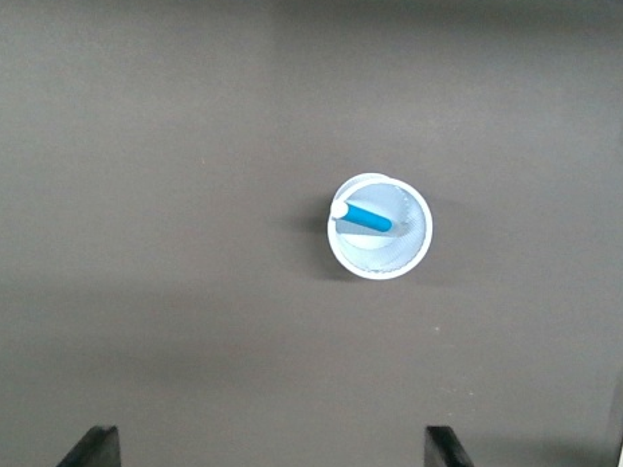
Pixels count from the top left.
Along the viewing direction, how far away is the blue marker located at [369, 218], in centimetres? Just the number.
47.3
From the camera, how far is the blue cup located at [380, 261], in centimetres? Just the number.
50.2
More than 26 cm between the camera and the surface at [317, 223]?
yes
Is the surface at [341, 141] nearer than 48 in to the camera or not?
yes
